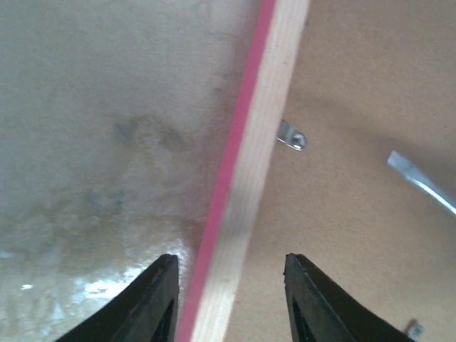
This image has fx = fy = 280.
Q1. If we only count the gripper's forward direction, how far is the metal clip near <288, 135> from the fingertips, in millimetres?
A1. 49 millimetres

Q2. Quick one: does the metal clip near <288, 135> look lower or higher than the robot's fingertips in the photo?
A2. Higher

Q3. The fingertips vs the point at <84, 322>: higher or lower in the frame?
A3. Higher

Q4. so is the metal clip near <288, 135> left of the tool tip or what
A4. No

